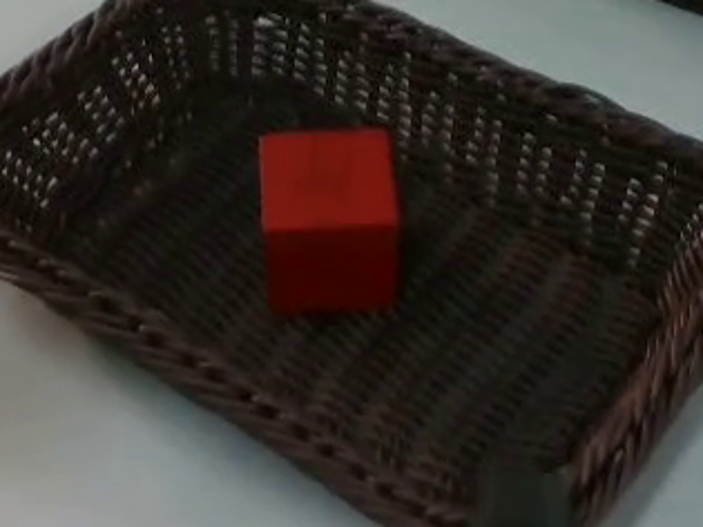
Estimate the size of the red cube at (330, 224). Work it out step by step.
Real span ≈ 6.8 cm
Opposite edges: (326, 129), (334, 310)
Apparent span = sqrt((334 - 326)^2 + (310 - 129)^2) = 181 px
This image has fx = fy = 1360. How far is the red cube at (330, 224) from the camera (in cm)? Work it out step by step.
Depth = focal length * real span / apparent span = 1360 * 6.8 / 181 = 51.1 cm
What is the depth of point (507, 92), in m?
0.532
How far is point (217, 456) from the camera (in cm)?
48.2
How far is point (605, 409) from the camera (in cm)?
48.4
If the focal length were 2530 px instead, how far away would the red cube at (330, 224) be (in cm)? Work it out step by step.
Depth = focal length * real span / apparent span = 2530 * 6.8 / 181 = 95.0 cm
